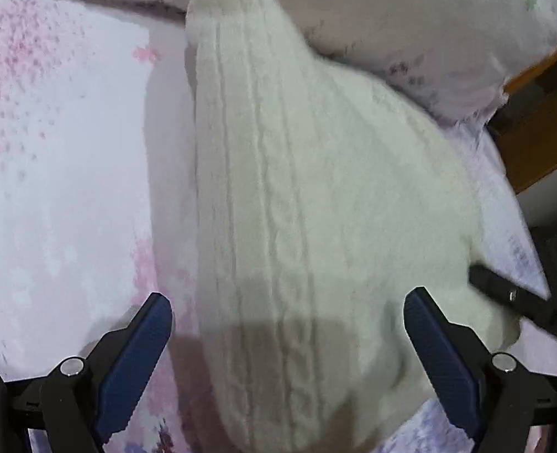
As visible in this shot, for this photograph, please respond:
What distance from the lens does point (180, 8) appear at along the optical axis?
0.20 meters

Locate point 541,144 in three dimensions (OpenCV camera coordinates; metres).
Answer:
(1.185, -0.352, 1.175)

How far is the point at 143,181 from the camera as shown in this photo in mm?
147

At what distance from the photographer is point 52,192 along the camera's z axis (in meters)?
0.12

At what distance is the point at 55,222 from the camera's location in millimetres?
117

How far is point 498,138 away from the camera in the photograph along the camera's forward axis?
1.34 metres

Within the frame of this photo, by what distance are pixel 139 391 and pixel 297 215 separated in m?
0.08

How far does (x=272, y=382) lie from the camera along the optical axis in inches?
3.86

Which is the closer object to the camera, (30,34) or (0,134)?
(0,134)

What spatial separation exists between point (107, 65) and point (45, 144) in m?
0.06

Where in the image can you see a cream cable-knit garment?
(301, 220)

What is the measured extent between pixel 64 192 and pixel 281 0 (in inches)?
7.12

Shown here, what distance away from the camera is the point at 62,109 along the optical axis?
135 millimetres

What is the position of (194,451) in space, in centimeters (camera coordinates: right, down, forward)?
(-3.3, 8.8, 11.0)

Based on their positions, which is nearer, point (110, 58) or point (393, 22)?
point (110, 58)

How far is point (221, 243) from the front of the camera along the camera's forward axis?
0.12 meters

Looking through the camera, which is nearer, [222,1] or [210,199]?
[210,199]

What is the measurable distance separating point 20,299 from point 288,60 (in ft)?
0.49
